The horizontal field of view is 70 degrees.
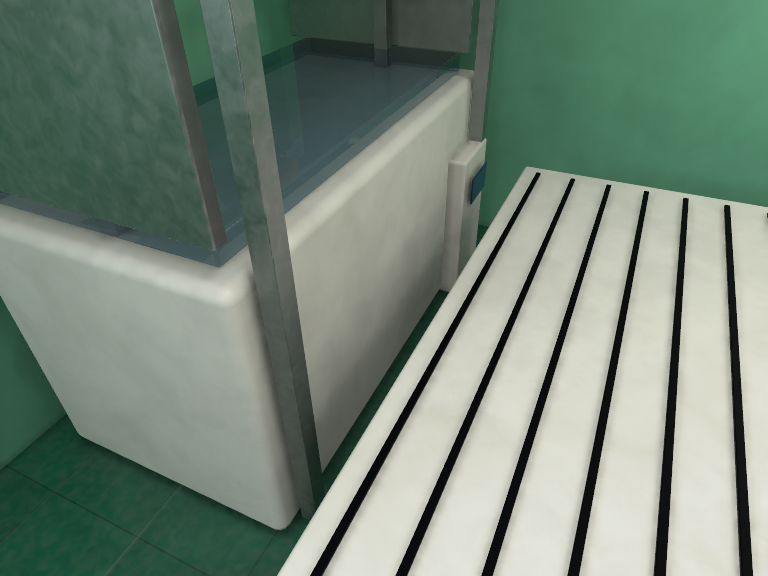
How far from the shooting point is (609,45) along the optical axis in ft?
10.22

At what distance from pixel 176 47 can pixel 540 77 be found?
8.982ft

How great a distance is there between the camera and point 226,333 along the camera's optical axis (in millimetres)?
1559

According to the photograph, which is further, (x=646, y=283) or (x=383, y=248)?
(x=383, y=248)

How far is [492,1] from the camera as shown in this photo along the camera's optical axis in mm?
2709

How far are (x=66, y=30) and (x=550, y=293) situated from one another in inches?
67.19

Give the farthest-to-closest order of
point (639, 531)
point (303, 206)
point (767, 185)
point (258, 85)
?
1. point (767, 185)
2. point (303, 206)
3. point (639, 531)
4. point (258, 85)

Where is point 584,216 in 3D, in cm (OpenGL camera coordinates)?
(93.3, 33.3, -253.4)

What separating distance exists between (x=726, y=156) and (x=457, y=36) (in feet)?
5.64

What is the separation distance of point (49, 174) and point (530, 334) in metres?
1.59

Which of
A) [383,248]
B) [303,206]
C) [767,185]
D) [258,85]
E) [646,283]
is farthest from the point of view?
[767,185]

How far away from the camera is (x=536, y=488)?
1426 millimetres

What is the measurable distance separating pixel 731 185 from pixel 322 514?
3143 mm

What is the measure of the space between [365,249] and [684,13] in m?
2.21

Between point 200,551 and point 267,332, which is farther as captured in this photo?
point 200,551

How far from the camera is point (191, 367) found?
1751mm

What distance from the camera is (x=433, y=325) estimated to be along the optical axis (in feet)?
6.38

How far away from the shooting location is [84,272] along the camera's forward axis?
5.594 ft

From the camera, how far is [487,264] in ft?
7.26

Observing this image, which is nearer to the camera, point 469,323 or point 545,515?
point 545,515

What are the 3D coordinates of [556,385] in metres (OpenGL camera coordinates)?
(0.541, -0.306, -1.709)

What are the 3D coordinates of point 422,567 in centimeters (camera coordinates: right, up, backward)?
(9.0, -65.1, -126.9)

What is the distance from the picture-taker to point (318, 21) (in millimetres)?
3248
